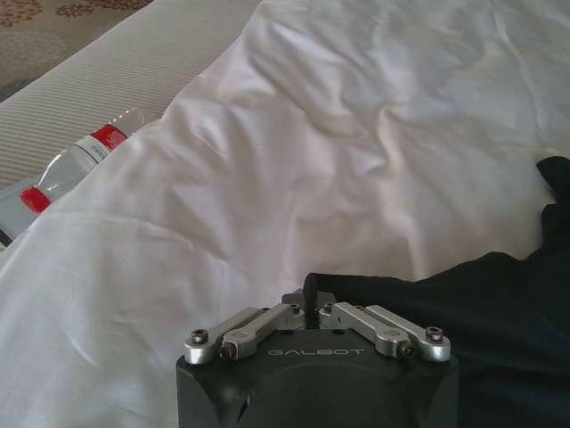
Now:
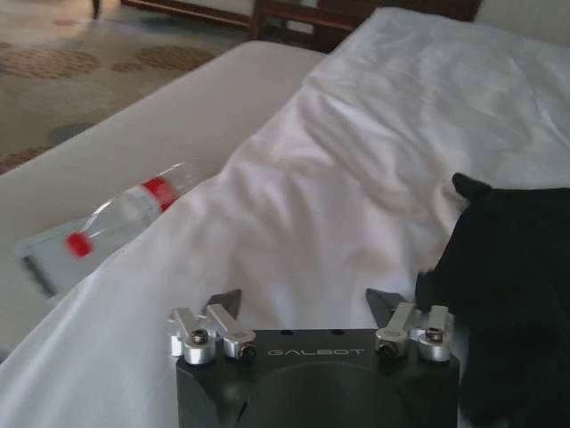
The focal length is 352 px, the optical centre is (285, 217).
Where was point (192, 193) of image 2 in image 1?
[133, 135]
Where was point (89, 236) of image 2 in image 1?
[44, 191]
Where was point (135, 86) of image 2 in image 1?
[86, 31]
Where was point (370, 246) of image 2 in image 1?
[310, 172]
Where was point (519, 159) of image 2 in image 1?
[467, 75]
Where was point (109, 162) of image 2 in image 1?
[60, 115]
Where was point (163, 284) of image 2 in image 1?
[100, 222]
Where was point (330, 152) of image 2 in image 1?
[274, 83]
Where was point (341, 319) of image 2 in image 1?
[278, 240]
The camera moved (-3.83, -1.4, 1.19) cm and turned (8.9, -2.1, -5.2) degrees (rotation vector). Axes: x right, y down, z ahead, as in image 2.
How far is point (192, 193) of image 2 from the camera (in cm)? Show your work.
Match in image 1: (133, 135)
Lens distortion: small
With the camera's turn undone = (133, 135) rotated by (-8.9, 2.1, 5.2) degrees = (157, 180)
Parallax in x = 157 - 192 = -35 px
Pixels from centre = 157 - 285 = -128 px
Depth = (focal length × move right - pixels from centre × move ahead) / parallax = (352 × (-3.83) - (-128) × 1.19) / (-35) = (-1348.16 - (-152.32)) / (-35) = -1195.84 / (-35) = 34.2 cm
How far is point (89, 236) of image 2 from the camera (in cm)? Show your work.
Match in image 1: (44, 191)
Lens distortion: small
With the camera's turn undone = (44, 191) rotated by (-8.9, 2.1, 5.2) degrees = (64, 225)
Parallax in x = 64 - 89 = -25 px
Pixels from centre = 64 - 285 = -221 px
Depth = (focal length × move right - pixels from centre × move ahead) / parallax = (352 × (-3.83) - (-221) × 1.19) / (-25) = (-1348.16 - (-262.99)) / (-25) = -1085.17 / (-25) = 43.4 cm
